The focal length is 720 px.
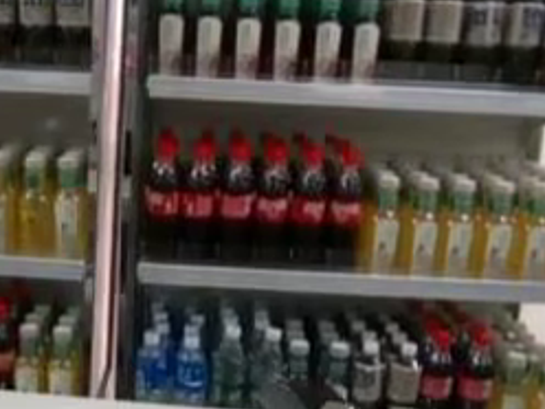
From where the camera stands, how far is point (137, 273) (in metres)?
1.356

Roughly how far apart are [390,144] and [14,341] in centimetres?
93.8

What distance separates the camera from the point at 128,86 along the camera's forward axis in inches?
50.16

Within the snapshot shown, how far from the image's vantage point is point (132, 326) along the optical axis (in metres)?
1.379

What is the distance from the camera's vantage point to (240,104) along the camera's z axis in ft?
5.332

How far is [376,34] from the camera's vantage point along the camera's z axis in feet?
4.641

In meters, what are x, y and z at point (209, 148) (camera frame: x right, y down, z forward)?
(-0.126, -0.107, 1.417)

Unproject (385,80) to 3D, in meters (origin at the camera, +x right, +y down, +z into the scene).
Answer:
(0.202, -0.228, 1.439)

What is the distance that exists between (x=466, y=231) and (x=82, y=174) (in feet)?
2.426

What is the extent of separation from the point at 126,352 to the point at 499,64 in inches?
35.11

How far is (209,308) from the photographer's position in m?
1.588

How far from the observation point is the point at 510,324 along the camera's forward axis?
1.627 m

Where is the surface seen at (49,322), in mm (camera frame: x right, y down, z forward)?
(-476, 249, 1473)

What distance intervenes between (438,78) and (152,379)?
795mm

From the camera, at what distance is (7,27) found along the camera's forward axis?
1343 mm

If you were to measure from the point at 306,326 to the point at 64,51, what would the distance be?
0.769m

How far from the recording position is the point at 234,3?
1.410 metres

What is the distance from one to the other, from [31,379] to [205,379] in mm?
355
